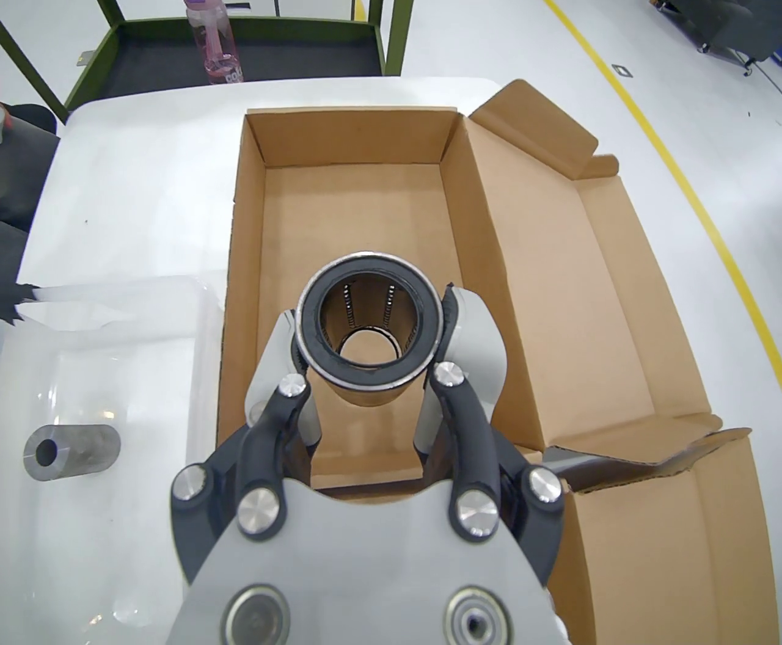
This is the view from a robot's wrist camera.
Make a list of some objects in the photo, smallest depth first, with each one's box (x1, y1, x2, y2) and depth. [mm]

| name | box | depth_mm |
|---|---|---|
| brown cardboard box | [219, 81, 776, 643] | 268 |
| pink water bottle | [185, 0, 243, 84] | 502 |
| green metal cart | [0, 0, 413, 123] | 643 |

